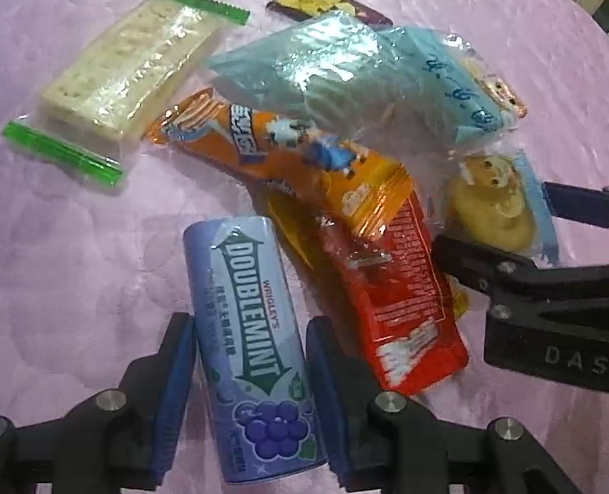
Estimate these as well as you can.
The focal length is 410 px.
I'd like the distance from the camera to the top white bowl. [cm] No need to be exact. top white bowl not visible
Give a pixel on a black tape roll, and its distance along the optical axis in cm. no black tape roll in view
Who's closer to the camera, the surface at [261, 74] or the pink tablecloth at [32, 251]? the pink tablecloth at [32, 251]
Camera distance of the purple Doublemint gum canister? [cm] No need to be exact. around 9 cm
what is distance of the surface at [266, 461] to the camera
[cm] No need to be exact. around 8 cm
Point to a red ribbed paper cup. not found
